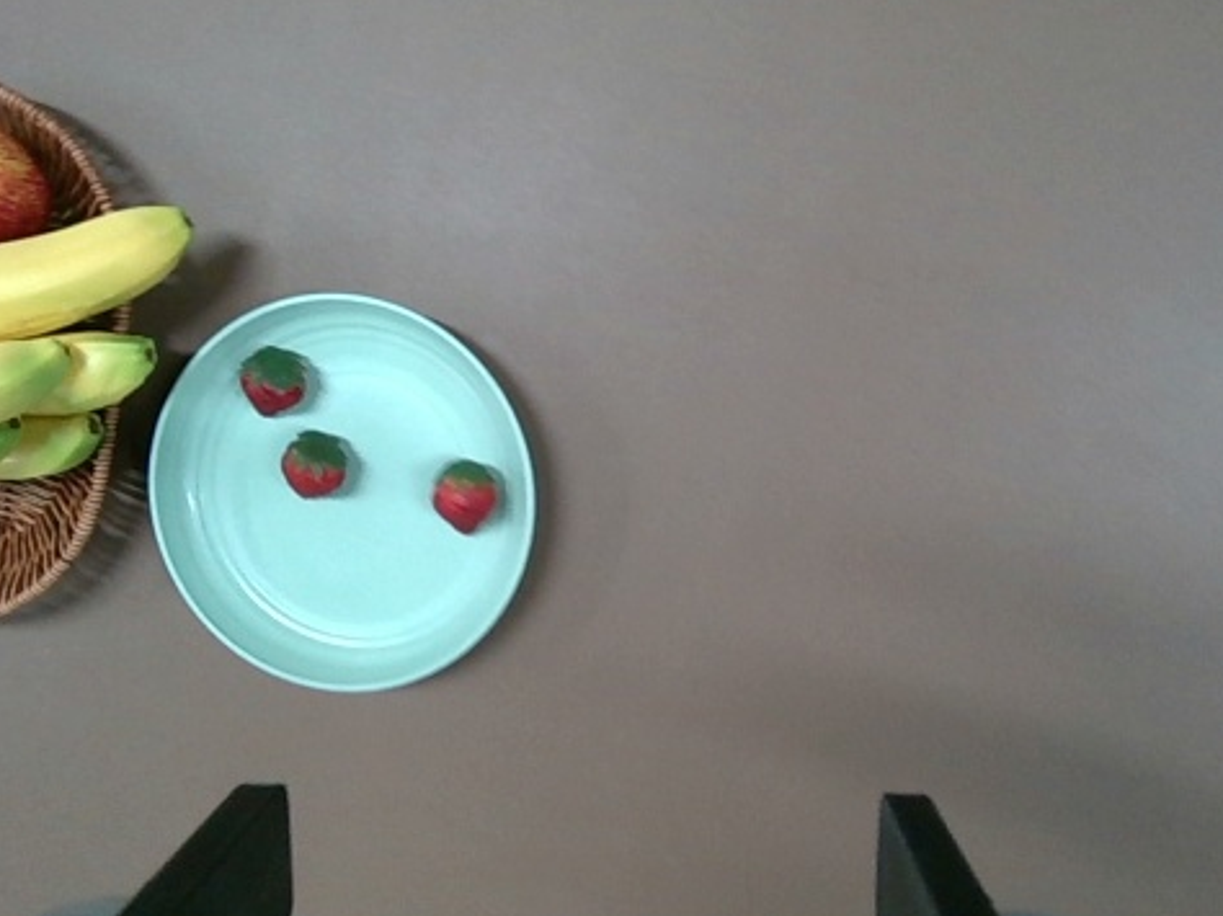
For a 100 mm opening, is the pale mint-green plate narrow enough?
No.
